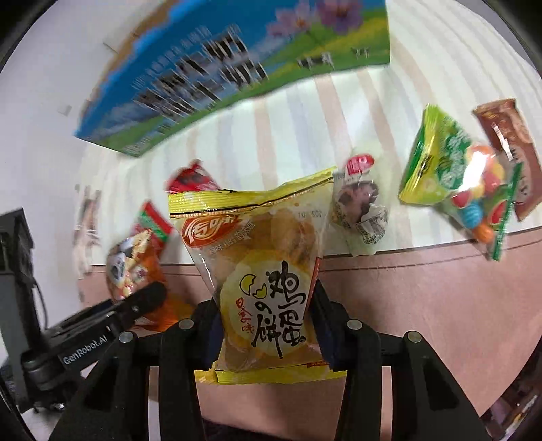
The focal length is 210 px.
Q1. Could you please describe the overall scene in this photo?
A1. Two black gripper jaws are around a shiny packet above a brownish surface partly covered by a striped cloth. Several other small, colorful packets are scattered around it. A large printed box sits at the top, and a black camera is visible at the left edge.

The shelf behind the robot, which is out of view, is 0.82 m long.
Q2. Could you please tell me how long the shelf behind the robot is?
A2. The shelf behind the robot is 0.82 m long.

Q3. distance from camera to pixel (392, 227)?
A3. 4.4 inches

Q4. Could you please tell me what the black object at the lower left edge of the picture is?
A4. A Canon camera.

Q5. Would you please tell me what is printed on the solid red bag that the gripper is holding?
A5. The bag in the gripper is not solid red; it is mostly yellow and clear, with dark lettering on a white patch.

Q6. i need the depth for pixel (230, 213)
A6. 3.6 inches

